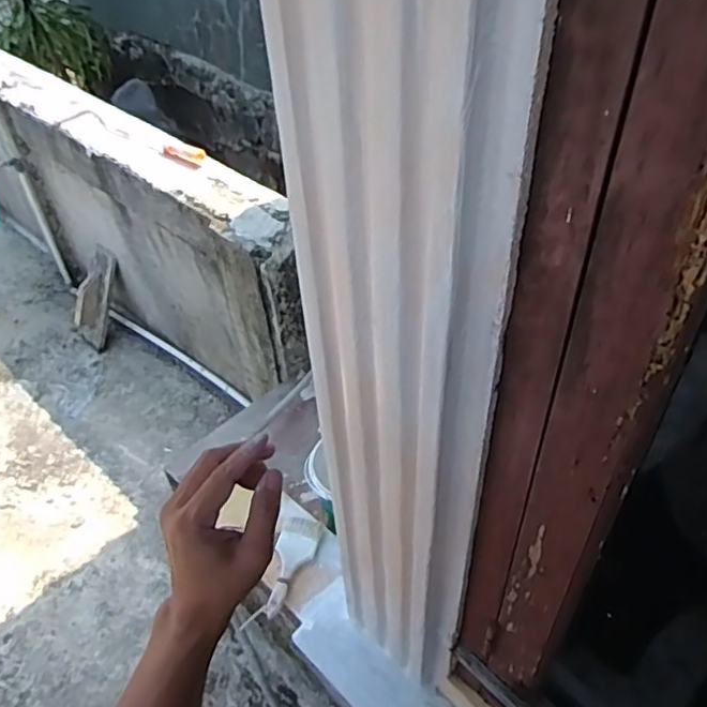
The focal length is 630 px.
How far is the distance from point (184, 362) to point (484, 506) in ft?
6.000

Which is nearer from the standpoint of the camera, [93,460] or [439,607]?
[439,607]

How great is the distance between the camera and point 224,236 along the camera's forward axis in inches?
58.33

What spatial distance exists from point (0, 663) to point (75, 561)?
293mm

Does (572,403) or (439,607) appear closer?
(572,403)

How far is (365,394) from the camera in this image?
1.984 ft

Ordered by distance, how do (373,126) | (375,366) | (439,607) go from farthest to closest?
(439,607) > (375,366) > (373,126)

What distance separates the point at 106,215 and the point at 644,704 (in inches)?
80.58

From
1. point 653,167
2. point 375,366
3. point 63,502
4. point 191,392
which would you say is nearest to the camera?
point 653,167

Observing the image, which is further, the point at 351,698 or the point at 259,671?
the point at 259,671

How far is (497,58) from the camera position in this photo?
33.6cm

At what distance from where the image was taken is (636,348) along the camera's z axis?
15.01 inches

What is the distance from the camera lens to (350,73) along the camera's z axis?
0.401m

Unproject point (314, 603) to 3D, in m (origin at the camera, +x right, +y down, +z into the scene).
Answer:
(-0.070, 0.450, 1.123)

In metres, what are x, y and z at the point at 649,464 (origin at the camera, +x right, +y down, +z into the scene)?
(0.457, 0.171, 0.957)

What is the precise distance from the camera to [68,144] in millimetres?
1933

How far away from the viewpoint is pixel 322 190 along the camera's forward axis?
48.1 centimetres

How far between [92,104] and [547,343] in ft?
6.614

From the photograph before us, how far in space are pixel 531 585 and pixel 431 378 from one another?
270 millimetres

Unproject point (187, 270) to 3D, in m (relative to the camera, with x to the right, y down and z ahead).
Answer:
(-0.486, -0.244, 1.862)

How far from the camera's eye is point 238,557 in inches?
17.23

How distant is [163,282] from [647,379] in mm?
1850

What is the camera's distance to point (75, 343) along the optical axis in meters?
2.452
